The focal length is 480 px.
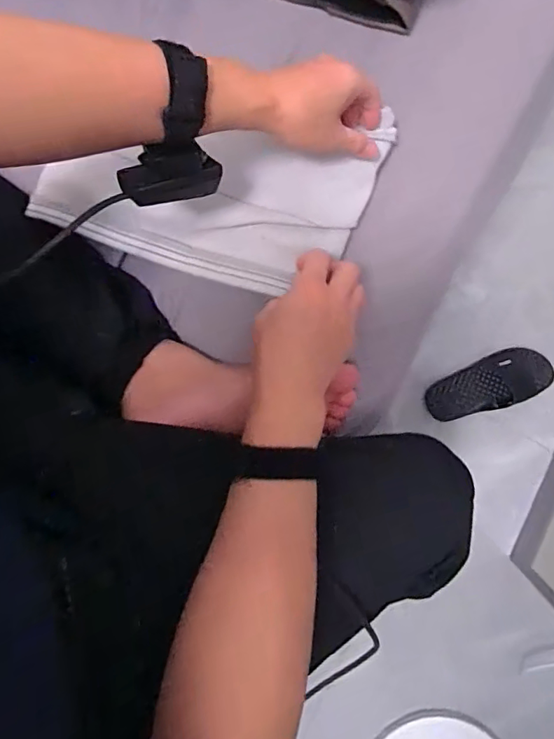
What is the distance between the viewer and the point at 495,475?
933 millimetres

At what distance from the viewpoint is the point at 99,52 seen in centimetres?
27.0

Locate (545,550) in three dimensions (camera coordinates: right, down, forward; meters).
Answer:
(0.433, 0.272, 0.783)

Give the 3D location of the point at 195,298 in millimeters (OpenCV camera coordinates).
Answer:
(-82, -85, 524)

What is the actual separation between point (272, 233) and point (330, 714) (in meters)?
0.926

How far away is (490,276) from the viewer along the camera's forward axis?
0.954m

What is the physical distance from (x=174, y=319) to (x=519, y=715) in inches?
35.17

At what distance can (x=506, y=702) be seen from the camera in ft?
2.920

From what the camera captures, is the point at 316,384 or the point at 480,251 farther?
the point at 480,251

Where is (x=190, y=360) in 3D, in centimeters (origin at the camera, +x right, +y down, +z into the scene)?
(-7.9, -2.0, 49.9)

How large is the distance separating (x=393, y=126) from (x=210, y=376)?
0.308 meters

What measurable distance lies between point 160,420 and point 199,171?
226 millimetres

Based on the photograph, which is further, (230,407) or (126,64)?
(230,407)

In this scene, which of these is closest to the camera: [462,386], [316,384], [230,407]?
[316,384]

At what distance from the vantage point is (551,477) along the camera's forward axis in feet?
2.780

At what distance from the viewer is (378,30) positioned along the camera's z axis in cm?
46.4

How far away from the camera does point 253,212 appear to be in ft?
1.449

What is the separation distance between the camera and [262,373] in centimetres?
37.8

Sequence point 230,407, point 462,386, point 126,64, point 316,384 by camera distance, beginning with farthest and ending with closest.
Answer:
point 462,386, point 230,407, point 316,384, point 126,64

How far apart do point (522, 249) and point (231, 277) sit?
752mm

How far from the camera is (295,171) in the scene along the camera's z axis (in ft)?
1.452

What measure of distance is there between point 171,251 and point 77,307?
12.8 cm
